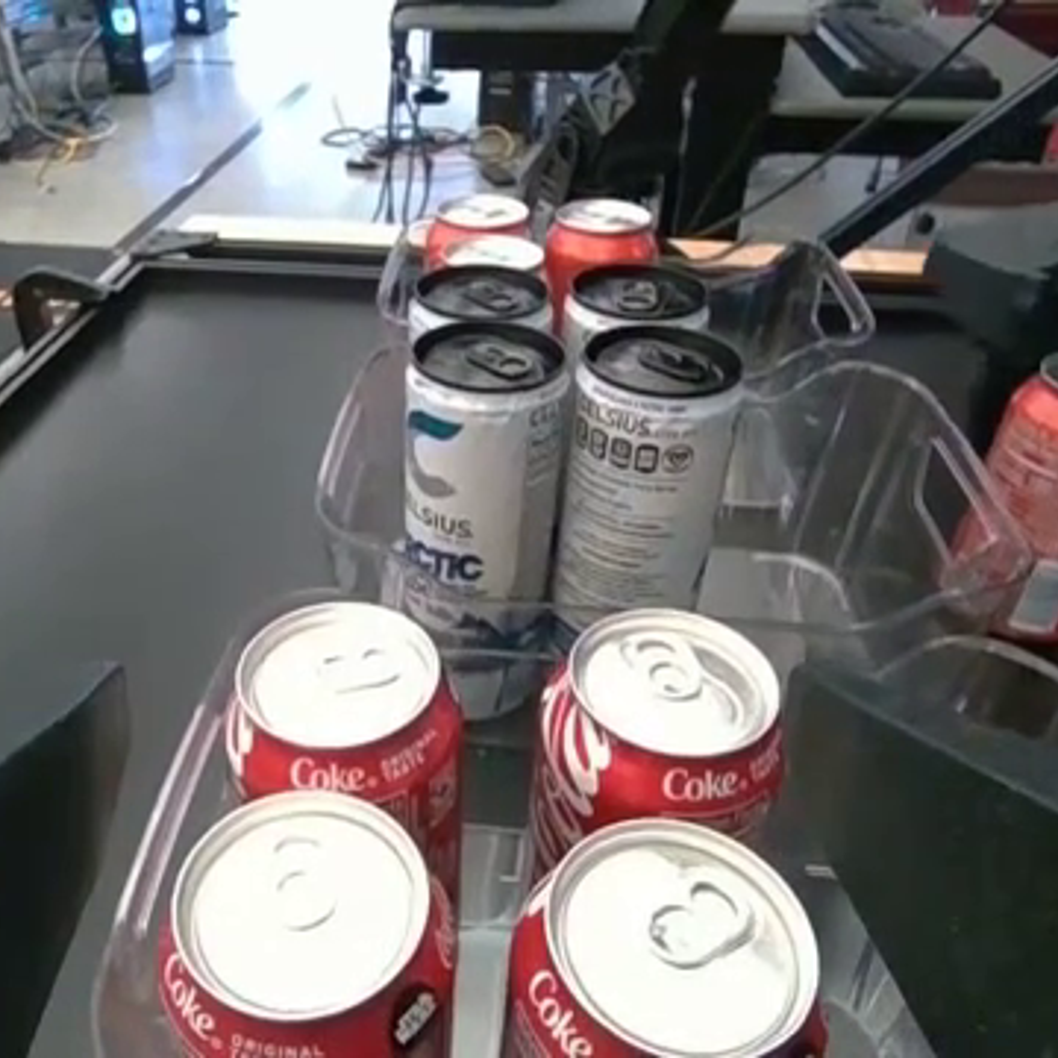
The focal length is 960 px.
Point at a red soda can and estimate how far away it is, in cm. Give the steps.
Position in the image: (665, 950)
Edge pixels: (512, 938), (815, 938)
Size in pixels = 815 − 512 = 303 px
Physical size ≈ 6.1 cm
Depth = focal length × physical size ÷ size in pixels = 960 × 6.1 ÷ 303 = 19.3 cm
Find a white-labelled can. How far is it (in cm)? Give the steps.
Position in the image: (659, 371)
Edge pixels: (567, 464), (725, 480)
Size in pixels = √((725 − 567)² + (480 − 464)²) = 159 px
Physical size ≈ 5.4 cm
Depth = focal length × physical size ÷ size in pixels = 960 × 5.4 ÷ 159 = 32.6 cm
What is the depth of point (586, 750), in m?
0.240
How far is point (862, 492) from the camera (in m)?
0.459
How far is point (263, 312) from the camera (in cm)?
75.4
